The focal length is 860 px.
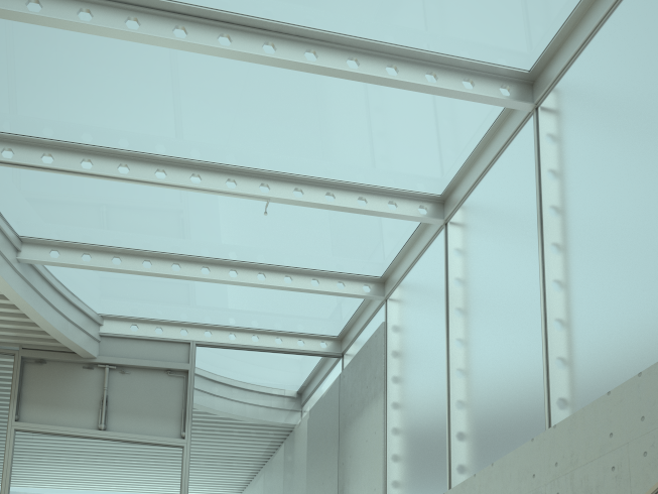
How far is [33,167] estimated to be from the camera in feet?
25.0

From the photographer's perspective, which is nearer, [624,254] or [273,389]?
[624,254]

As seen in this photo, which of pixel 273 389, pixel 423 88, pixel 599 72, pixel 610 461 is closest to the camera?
pixel 610 461

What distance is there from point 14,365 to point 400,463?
4.72m

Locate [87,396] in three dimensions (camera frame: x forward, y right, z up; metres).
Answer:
(10.26, -2.88, -1.72)

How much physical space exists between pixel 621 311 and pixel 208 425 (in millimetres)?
6337

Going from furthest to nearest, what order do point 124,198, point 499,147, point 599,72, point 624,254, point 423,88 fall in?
point 124,198 → point 499,147 → point 423,88 → point 599,72 → point 624,254

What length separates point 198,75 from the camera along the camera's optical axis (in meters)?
7.05

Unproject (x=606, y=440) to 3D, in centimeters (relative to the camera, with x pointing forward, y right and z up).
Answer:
(504, 167, -111)

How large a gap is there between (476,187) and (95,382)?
5.17m

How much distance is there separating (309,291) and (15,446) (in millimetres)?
3781

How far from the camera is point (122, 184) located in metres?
8.29

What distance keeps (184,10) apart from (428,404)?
3.81 m

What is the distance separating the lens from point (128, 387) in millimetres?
10455

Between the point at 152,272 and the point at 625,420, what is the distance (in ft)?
18.7

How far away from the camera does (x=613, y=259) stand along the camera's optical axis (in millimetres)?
5521

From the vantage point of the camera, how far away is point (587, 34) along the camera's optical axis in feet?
21.2

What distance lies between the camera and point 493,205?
7531 millimetres

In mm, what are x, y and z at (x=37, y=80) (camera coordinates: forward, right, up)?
(7058, -2122, 1137)

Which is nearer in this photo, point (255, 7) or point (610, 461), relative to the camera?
point (610, 461)

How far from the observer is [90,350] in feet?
33.9

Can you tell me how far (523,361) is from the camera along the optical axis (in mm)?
6388

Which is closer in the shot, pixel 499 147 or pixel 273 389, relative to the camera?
pixel 499 147
